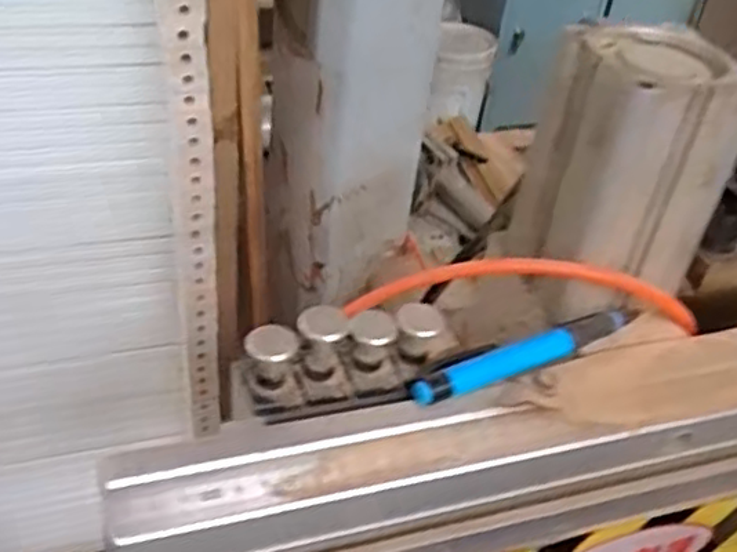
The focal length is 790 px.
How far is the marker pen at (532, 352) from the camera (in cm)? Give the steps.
Edges: (411, 396), (629, 317)
Actual size across the line of sight ~ 10.0 cm
Size in pixels = sqrt((629 - 411)**2 + (396 - 317)**2) = 232 px
Depth = focal length * actual size / size in pixels = 790 * 10.0 / 232 = 34.1 cm
